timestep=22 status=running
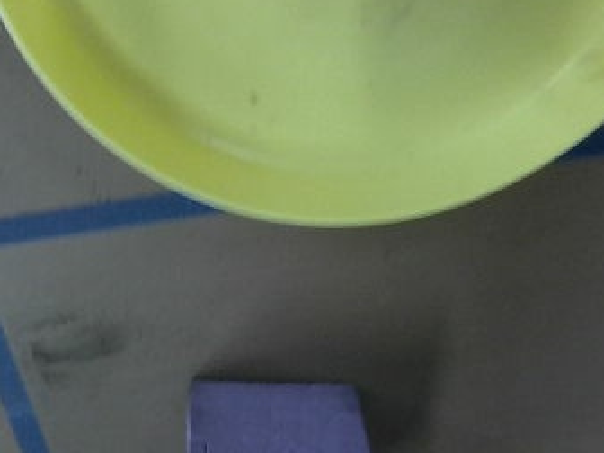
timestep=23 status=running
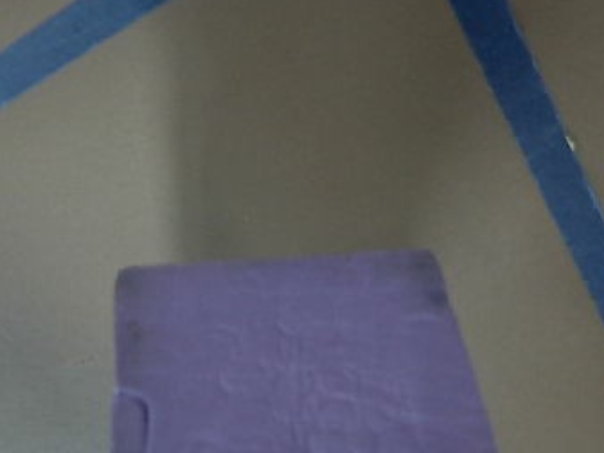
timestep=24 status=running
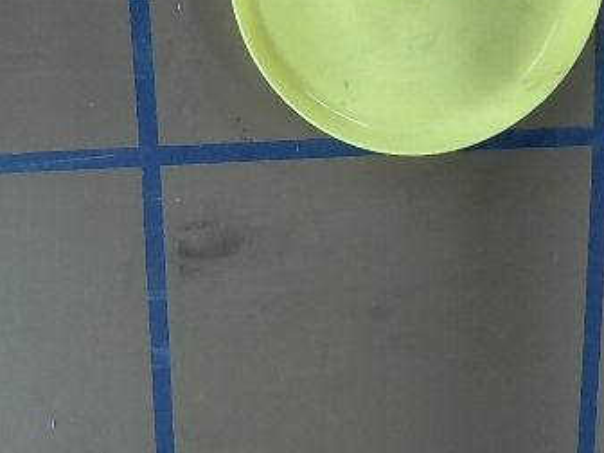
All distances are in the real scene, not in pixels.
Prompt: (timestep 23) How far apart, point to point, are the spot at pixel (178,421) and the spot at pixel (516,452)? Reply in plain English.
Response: They're about 5 inches apart.

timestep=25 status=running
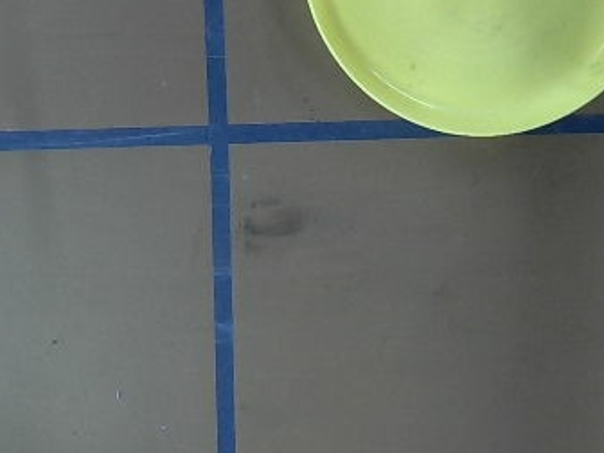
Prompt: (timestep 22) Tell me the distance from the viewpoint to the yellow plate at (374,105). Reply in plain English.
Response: Estimated at 9 inches.

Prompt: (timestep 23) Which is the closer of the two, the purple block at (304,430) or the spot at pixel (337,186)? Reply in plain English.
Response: It's the purple block at (304,430).

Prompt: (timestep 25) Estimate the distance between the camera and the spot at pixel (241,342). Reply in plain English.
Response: The depth is 18 inches.

